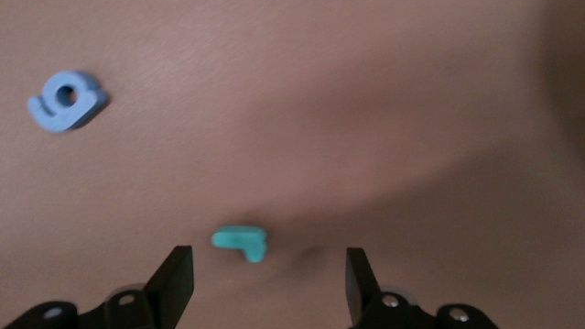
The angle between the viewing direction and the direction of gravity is 15°.
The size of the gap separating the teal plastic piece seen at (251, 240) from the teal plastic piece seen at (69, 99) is 0.084 m.
